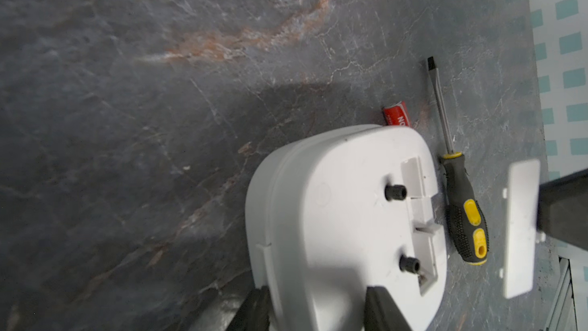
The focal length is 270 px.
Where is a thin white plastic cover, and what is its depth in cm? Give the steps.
Position in the image: (525, 170)
Edge pixels: (518, 294), (524, 160)
Size in the image = √((524 - 518)² + (294 - 160)²) = 134 px
Actual size ≈ 6.2 cm
Depth = focal length · actual size / size in the image = 270 · 6.2 / 134 = 12.5 cm
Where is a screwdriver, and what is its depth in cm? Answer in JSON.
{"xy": [466, 221], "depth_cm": 20.8}
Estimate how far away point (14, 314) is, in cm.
6.9
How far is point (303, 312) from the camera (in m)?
0.086
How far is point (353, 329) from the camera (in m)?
0.093
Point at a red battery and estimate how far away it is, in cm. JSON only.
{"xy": [396, 113], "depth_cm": 17.0}
